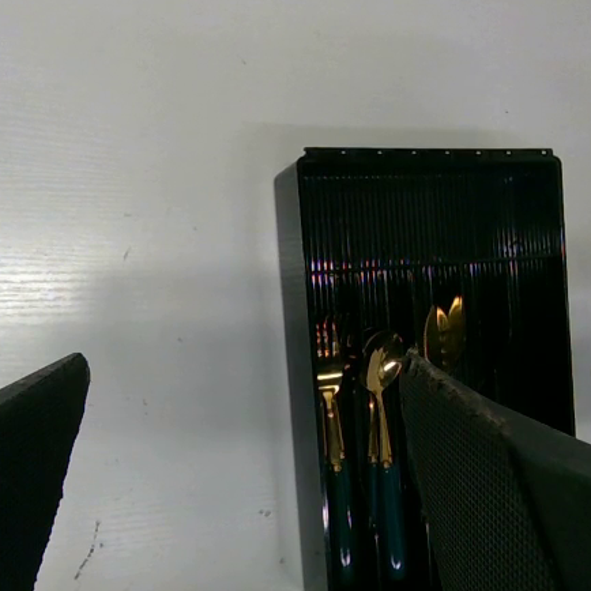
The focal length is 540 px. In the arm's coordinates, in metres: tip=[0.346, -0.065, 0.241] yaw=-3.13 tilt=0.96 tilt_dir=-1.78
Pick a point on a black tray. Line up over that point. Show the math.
Black tray: pixel (391, 233)
Spot straight below the gripper: (154, 339)
Offset right in the picture ≈ 0.177 m
Offset up in the picture ≈ 0.082 m
Picture right, in the arm's axes = (cos(yaw), sin(yaw)) = (cos(-3.13), sin(-3.13)) = (-1.000, -0.012)
Picture up, in the arm's axes = (-sin(yaw), cos(yaw)) = (0.012, -1.000)
Move = offset right * picture right + offset up * picture up = 0.177 * (-1.000, -0.012) + 0.082 * (0.012, -1.000) = (-0.176, -0.084) m
Goal = tip + move = (0.346, -0.065) + (-0.176, -0.084) = (0.170, -0.149) m
Length of the move = sqrt((-0.176)^2 + (-0.084)^2) = 0.195 m
Lined up before the move (within 0.02 m)? 0.195 >= 0.02, so no
